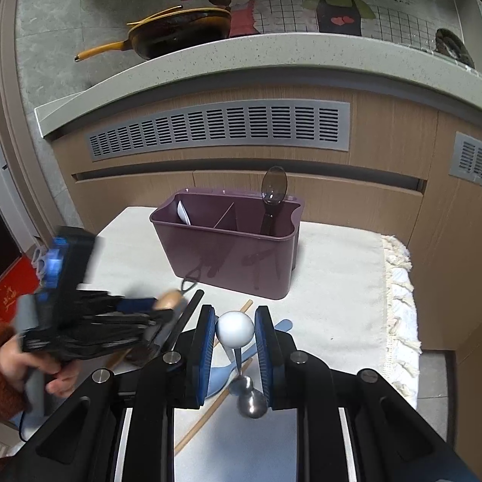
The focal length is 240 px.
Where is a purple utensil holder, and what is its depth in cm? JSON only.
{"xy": [221, 250], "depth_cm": 27.7}
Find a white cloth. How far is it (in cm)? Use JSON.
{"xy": [349, 302], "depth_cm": 27.9}
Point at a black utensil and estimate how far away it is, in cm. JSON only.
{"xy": [274, 185], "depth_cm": 28.0}
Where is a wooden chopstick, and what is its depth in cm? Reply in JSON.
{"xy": [223, 395], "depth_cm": 21.4}
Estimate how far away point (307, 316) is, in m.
0.276
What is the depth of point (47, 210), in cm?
55.7
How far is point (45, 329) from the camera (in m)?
0.132
